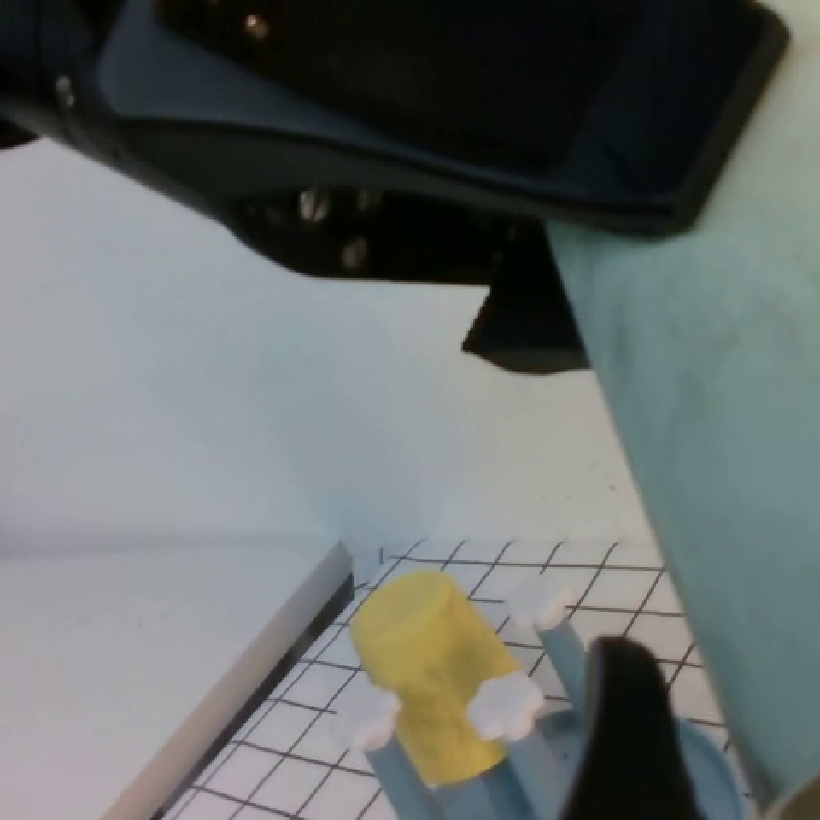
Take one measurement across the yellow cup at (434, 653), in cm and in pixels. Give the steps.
True size ≈ 10.2 cm
Opposite edges: (398, 580), (491, 766)
Size in the image = √((491 - 398)² + (766 - 580)²) = 208 px
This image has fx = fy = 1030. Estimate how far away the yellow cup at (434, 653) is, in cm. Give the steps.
Depth = focal length × true size / size in the image = 1030 × 10.2 / 208 = 50.5 cm
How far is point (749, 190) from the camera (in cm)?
9.2
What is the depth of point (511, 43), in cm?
10.3
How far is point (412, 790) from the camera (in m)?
0.454
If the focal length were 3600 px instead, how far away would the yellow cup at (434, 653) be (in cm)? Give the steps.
Depth = focal length × true size / size in the image = 3600 × 10.2 / 208 = 176.5 cm
